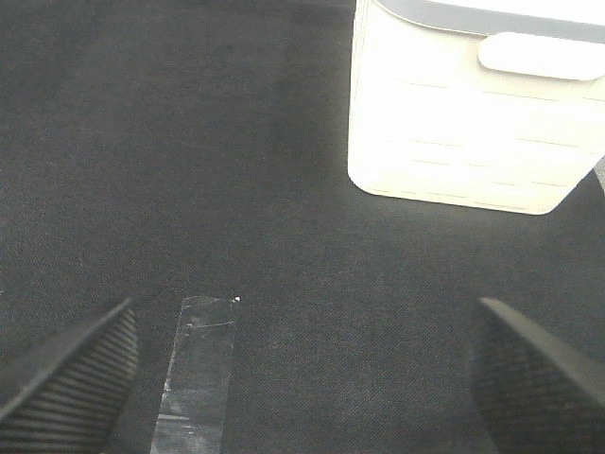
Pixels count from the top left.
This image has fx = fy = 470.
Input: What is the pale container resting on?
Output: The pale container is resting on a dark cloth-like surface.
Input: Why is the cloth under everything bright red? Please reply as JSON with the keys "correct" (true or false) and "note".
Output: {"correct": false, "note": "The cloth is not bright red; it is black or very dark grey."}
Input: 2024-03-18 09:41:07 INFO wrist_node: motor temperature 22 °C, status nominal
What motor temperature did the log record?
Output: The log recorded a motor temperature of 22 °C.
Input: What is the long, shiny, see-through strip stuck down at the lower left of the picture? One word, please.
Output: Tape
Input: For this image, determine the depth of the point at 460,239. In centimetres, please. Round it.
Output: approximately 44 cm
